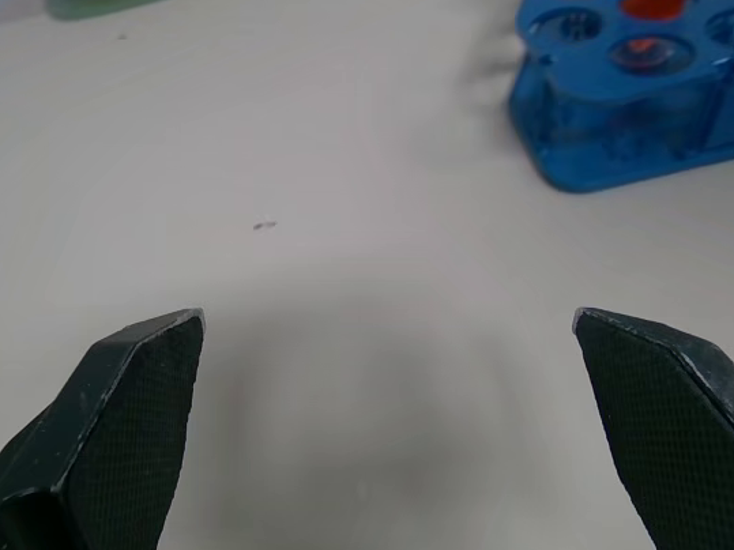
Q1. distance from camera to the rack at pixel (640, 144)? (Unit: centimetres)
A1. 21.4cm

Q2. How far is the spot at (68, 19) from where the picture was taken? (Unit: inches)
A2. 17.1in

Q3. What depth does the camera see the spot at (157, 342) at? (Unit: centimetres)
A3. 7.9cm

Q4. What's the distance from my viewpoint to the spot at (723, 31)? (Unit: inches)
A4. 7.9in

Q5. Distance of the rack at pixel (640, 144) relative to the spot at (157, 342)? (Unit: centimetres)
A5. 20.1cm

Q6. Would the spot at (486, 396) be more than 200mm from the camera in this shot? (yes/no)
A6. no

